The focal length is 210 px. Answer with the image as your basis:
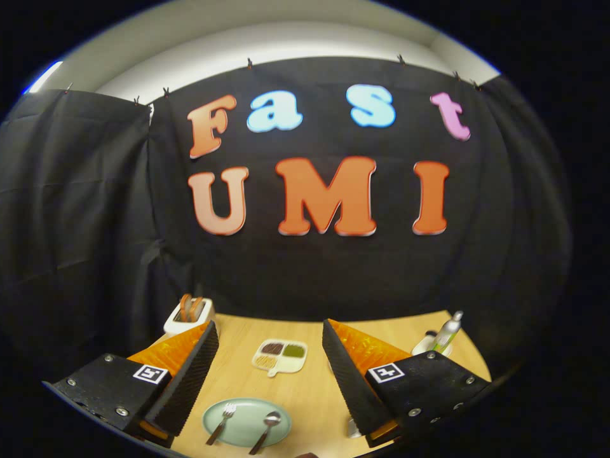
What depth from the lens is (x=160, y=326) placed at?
2.645ft

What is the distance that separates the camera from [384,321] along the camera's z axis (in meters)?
0.746

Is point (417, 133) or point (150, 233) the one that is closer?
point (417, 133)

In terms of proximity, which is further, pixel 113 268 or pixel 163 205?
pixel 163 205

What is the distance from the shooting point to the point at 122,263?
2.217 ft

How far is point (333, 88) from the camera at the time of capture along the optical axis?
645mm

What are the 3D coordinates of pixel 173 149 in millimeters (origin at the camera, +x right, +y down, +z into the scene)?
(-606, -454, 783)

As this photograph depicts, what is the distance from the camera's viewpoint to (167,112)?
730mm

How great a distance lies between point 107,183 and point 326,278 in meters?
1.094

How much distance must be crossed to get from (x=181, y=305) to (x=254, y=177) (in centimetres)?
59.4

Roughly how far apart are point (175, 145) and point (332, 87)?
771mm

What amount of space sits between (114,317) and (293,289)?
906 millimetres

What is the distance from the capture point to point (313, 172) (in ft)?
2.415

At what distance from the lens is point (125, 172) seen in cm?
67.4

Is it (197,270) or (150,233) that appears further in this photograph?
(197,270)

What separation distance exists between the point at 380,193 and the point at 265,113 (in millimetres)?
565

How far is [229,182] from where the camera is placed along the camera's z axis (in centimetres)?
79.0

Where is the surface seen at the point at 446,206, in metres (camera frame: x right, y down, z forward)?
(0.568, -0.107, 0.684)

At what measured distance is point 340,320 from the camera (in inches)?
33.85

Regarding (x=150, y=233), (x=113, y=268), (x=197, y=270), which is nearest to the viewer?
(x=113, y=268)

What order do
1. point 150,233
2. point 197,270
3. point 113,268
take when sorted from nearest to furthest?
1. point 113,268
2. point 150,233
3. point 197,270

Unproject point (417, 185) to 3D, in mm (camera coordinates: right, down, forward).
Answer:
(426, -187, 687)

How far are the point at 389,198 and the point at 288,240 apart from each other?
1.406ft
